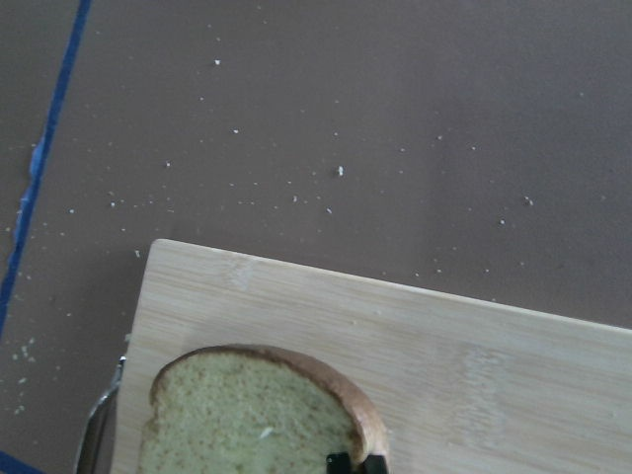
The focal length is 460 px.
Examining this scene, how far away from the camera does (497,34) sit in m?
0.211

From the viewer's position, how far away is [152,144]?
0.262 m

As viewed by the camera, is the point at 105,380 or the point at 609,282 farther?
the point at 105,380

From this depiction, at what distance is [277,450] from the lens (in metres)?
0.167

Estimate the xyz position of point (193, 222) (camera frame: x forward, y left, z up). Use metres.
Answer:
(0.246, 0.067, 0.007)

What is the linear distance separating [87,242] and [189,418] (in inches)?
5.37

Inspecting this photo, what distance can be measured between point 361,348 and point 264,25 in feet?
0.587

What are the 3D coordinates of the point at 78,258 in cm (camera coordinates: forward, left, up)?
(26.6, 13.9, -1.3)

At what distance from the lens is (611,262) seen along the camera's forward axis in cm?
18.4

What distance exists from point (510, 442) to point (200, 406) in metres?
0.120

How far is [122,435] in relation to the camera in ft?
0.730

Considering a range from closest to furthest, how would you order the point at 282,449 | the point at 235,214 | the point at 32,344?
the point at 282,449, the point at 235,214, the point at 32,344

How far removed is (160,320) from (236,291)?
43 millimetres

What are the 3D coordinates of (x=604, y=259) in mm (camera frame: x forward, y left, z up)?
(185, -117, -10)

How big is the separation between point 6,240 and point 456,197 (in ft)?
0.888

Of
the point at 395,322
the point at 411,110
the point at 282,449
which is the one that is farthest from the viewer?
the point at 411,110

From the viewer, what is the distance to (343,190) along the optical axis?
0.732 ft

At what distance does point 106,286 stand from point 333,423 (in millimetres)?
163

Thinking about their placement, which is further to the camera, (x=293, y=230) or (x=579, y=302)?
(x=293, y=230)

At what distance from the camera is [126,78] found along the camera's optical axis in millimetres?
274

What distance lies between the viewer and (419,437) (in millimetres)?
183

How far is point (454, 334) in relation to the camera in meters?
0.184

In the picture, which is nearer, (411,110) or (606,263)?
(606,263)
